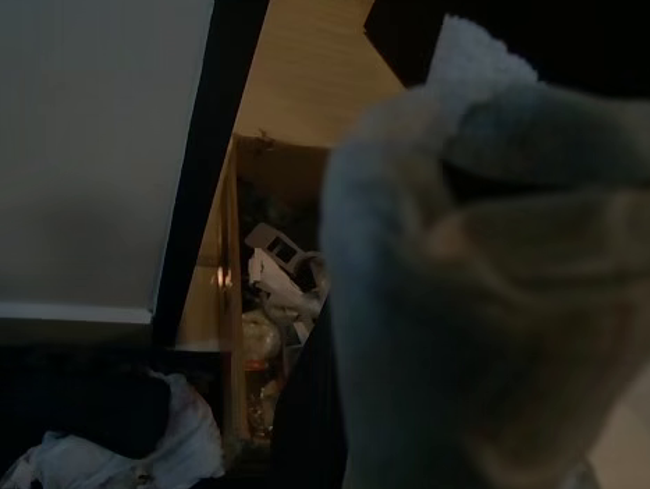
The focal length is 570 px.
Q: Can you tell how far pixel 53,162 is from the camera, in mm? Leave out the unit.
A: 462
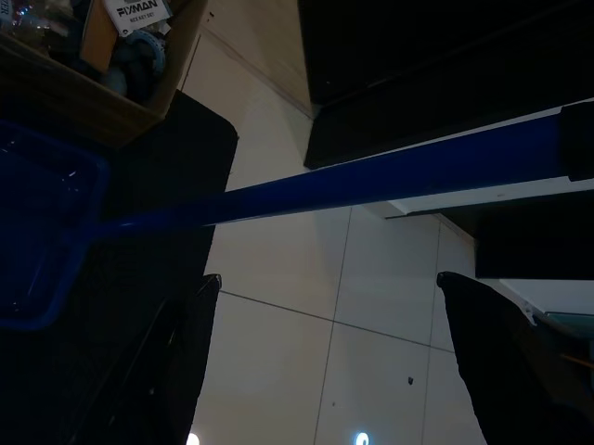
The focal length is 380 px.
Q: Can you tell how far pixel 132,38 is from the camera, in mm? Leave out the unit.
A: 493
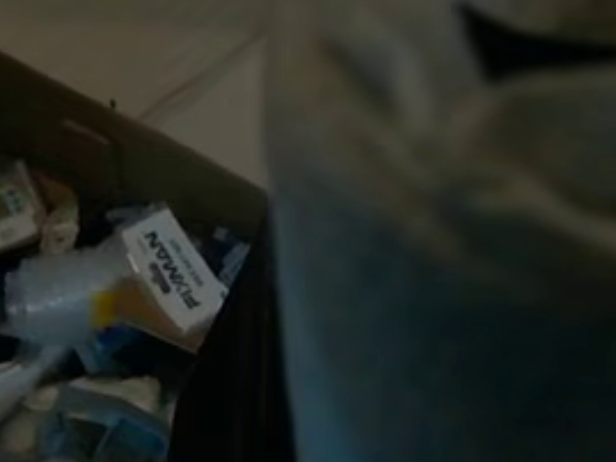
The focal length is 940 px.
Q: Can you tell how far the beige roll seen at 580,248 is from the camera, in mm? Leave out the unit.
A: 77
